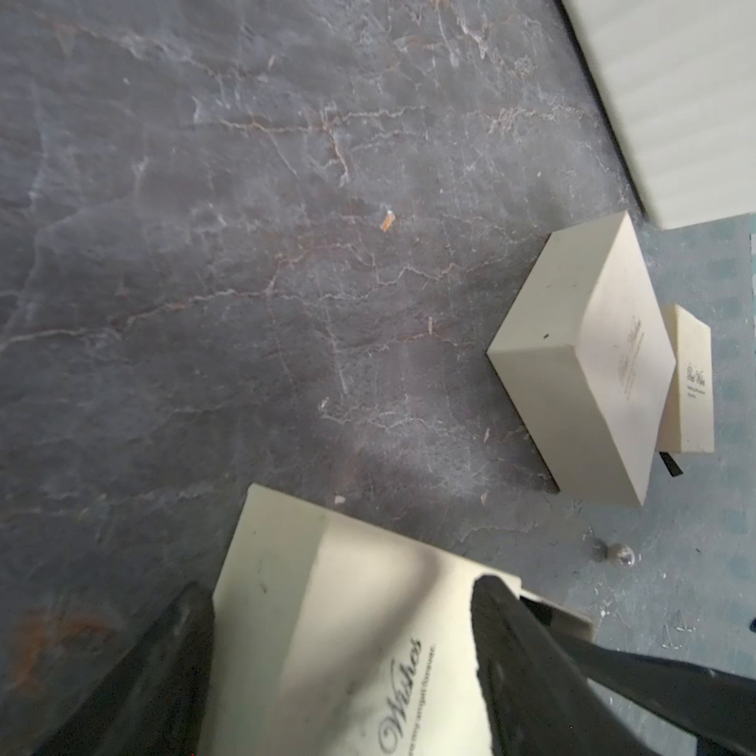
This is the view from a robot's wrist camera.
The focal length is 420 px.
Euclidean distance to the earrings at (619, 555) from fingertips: 22.5cm.
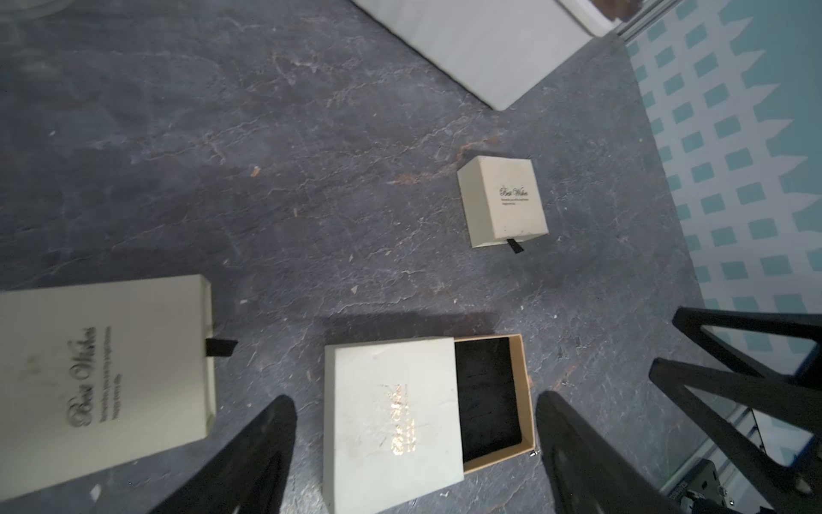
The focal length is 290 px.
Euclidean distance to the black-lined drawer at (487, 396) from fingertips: 17.6cm.
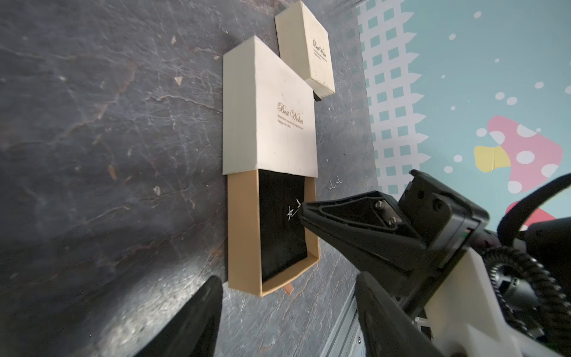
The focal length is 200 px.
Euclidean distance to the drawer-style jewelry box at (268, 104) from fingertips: 11.3cm.
